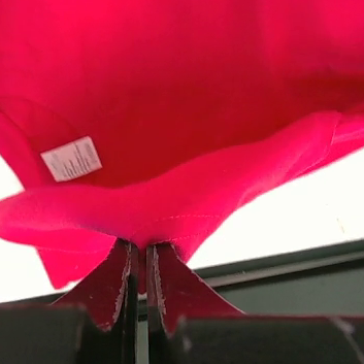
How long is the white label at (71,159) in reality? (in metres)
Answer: About 0.040 m
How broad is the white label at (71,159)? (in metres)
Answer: About 0.027 m
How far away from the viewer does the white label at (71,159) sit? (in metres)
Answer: About 0.303 m
